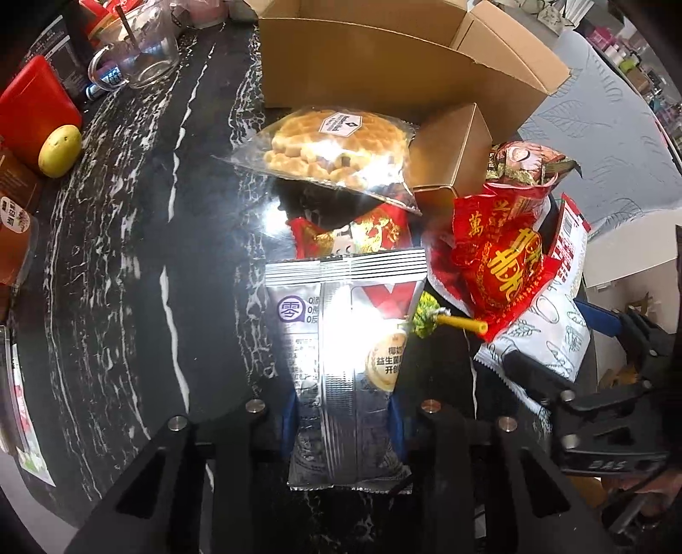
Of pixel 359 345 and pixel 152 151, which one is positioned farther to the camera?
pixel 152 151

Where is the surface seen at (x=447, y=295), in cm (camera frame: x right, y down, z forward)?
(6.6, 0.5, 15.2)

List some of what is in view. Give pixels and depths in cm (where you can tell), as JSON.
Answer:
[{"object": "green lollipop", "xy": [424, 318], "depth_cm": 13.0}, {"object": "open cardboard box", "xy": [384, 51]}, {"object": "red container", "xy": [34, 102]}, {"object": "yellow fruit", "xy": [60, 150]}, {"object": "glass mug", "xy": [137, 56]}, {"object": "black marble table", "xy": [128, 256], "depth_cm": 13.9}]

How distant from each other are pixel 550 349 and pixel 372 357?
122 mm

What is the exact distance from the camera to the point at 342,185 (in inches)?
4.93

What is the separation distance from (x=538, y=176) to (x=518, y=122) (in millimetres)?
104

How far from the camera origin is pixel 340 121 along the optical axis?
0.461 ft

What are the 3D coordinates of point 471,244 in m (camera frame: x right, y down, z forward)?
(0.070, -0.023, 0.126)

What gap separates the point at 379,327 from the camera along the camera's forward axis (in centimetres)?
8.7

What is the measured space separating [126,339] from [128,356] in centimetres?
1.2

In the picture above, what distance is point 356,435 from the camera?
0.284 feet

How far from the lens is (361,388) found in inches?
3.36

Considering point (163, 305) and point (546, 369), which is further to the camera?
point (163, 305)

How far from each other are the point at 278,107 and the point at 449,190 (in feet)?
0.527

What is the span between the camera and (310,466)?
89 mm

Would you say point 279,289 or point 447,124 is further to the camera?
point 447,124

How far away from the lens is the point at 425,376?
148 mm

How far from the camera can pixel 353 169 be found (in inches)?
4.93
